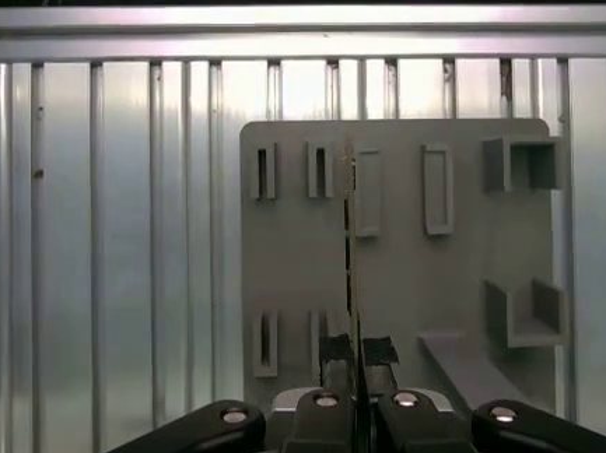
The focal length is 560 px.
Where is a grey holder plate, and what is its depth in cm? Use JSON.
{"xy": [399, 274], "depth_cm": 36.6}
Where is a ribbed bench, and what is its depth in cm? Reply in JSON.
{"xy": [84, 225], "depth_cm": 36.9}
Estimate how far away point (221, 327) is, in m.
0.37
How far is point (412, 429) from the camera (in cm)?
10.1
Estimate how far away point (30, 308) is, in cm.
36.6
